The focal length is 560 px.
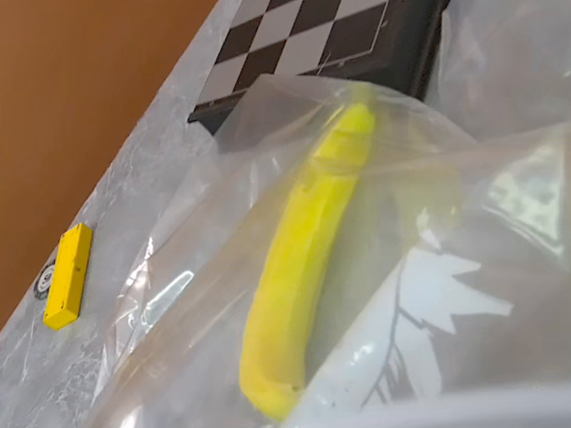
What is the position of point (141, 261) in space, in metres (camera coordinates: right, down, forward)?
(-0.115, 0.035, 0.425)

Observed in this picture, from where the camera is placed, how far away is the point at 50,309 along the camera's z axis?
44.6 cm

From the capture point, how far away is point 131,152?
1.778 ft

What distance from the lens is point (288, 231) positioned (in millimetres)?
245

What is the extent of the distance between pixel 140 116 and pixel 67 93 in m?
0.088

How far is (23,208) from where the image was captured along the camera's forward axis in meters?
0.554

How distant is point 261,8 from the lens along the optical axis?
1.462 ft

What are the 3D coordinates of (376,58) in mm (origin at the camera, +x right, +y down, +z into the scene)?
(45, -78, 333)

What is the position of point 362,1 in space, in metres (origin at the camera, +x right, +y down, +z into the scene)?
(0.042, -0.119, 0.370)

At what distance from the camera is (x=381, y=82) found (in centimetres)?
33.3

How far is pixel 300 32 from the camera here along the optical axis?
394 mm

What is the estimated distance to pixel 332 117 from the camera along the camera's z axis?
0.990 ft

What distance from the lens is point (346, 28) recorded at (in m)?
0.364
